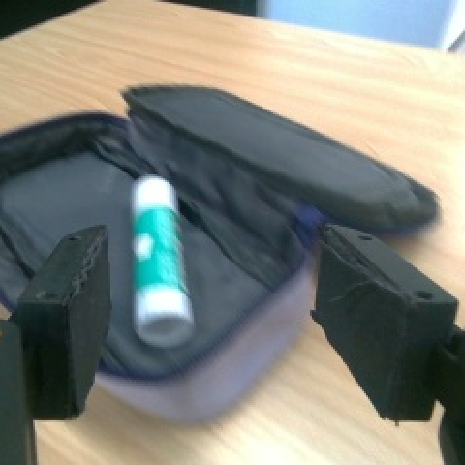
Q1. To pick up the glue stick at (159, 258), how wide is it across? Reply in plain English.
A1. The glue stick at (159, 258) has a width of 2.4 cm.

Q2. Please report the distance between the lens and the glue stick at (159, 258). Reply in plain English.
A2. Measured from the camera, the glue stick at (159, 258) is 20.2 cm away.

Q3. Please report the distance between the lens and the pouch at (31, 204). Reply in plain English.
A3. In this image, the depth of the pouch at (31, 204) is roughly 26.9 cm.

